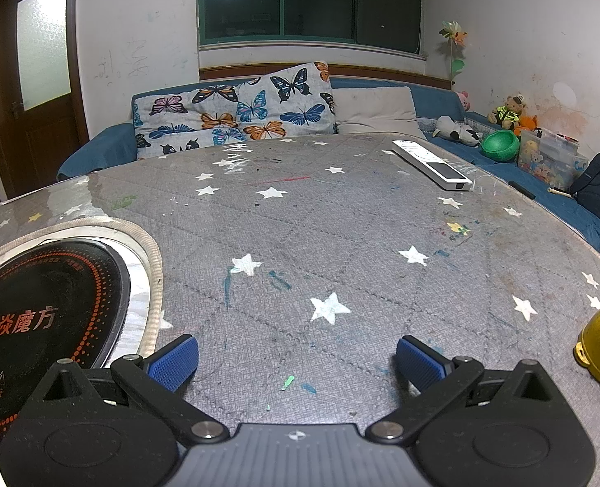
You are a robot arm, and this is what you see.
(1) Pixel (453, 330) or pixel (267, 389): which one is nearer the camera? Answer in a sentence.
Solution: Of pixel (267, 389) and pixel (453, 330), the one nearer the lens is pixel (267, 389).
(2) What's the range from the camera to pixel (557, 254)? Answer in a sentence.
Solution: Seen from the camera, pixel (557, 254) lies at a depth of 22.9 cm.
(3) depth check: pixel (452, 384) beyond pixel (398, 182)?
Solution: nope
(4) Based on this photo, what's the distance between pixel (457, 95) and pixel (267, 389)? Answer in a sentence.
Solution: A string stretched from pixel (457, 95) to pixel (267, 389) would measure 258.3 cm.
